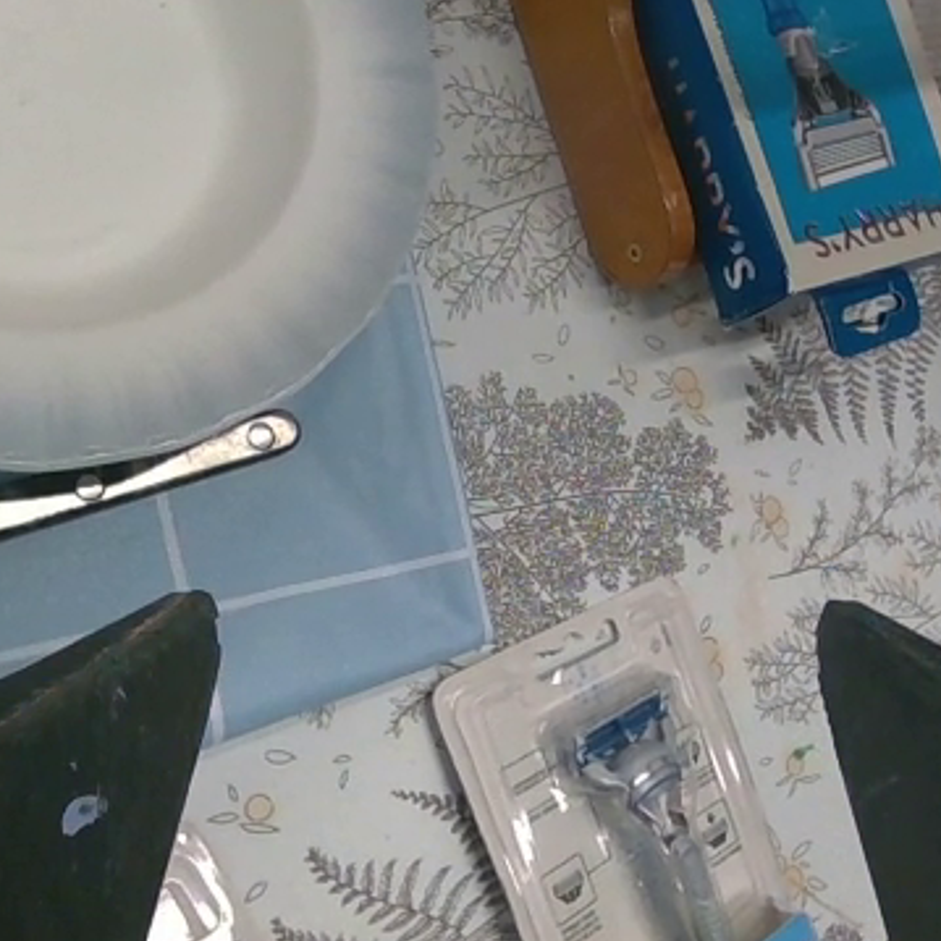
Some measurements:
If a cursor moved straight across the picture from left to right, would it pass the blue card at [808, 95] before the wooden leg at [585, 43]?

no

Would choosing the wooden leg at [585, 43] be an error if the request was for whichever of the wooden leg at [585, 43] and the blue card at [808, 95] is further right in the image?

yes

